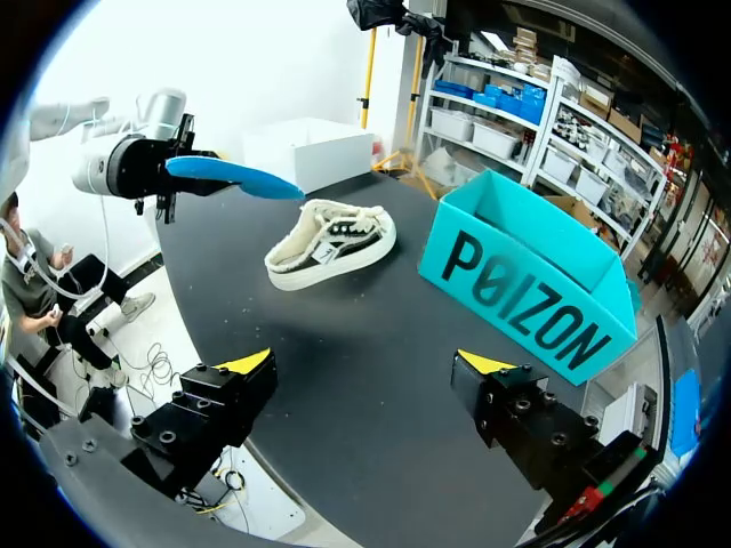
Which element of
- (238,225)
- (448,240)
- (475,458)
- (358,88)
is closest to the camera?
(475,458)

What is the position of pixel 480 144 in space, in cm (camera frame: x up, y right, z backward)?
(113.4, 101.2, -177.1)

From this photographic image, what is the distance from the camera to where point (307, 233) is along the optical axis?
0.407 m

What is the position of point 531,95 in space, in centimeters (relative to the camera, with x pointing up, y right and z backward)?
(141.6, 132.5, -119.7)

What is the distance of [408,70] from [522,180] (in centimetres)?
146.4

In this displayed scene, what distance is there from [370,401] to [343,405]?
0.035 m

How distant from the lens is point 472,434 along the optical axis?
24.3 centimetres

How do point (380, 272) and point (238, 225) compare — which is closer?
point (380, 272)

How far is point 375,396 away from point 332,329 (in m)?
0.117

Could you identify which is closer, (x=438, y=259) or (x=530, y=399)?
(x=530, y=399)

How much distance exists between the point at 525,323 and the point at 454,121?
7.047ft

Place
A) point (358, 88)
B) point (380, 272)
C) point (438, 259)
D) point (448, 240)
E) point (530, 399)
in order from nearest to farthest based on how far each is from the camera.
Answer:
point (530, 399), point (448, 240), point (438, 259), point (380, 272), point (358, 88)

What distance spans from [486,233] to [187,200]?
31.95 inches

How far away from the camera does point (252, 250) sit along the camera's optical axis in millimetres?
450

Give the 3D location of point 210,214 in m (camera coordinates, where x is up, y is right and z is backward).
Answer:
(0.154, -0.420, -0.539)

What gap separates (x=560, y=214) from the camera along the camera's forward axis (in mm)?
409

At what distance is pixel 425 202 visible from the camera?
25.30 inches

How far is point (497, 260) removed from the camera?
31.1cm

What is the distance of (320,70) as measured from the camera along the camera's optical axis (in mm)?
1367

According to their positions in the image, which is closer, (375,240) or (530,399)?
(530,399)

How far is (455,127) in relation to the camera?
1831 mm

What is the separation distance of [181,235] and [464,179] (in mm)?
2367

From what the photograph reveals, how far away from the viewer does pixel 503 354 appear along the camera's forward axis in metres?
0.329
